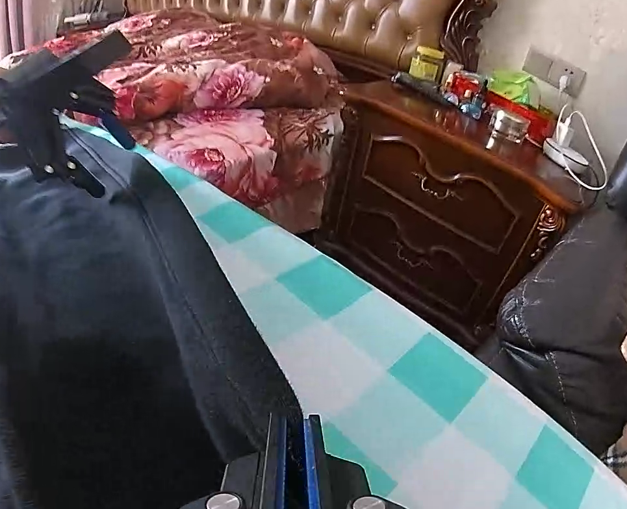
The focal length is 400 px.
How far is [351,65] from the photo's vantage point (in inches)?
48.20

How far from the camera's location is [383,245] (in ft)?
3.245

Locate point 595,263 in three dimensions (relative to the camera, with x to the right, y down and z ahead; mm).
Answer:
(390, -8, 458)

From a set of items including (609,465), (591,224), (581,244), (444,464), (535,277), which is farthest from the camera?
(591,224)

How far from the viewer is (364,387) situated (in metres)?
0.244

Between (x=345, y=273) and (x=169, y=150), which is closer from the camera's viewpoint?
(x=345, y=273)

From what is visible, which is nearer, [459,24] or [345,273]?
[345,273]

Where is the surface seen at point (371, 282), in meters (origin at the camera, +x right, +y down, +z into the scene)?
(0.154, 0.071, 1.063)

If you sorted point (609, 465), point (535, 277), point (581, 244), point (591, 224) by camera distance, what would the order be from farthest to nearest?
point (591, 224), point (581, 244), point (535, 277), point (609, 465)

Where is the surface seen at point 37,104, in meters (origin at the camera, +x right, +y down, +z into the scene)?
(-0.243, -0.151, 0.285)

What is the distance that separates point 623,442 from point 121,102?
1027mm

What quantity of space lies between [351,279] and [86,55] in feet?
1.002

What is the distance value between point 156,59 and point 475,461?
124.7cm

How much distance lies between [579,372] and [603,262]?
234 millimetres

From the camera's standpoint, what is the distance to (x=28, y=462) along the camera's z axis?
0.432ft

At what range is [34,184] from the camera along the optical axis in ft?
1.274

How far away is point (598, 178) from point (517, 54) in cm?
44.4

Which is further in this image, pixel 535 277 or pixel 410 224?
pixel 410 224

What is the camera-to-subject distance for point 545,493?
0.630 ft

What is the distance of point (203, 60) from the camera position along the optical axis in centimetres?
94.9

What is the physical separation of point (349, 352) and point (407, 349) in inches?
1.72

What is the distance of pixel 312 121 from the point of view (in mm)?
984

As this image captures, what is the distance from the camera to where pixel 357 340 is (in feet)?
0.903
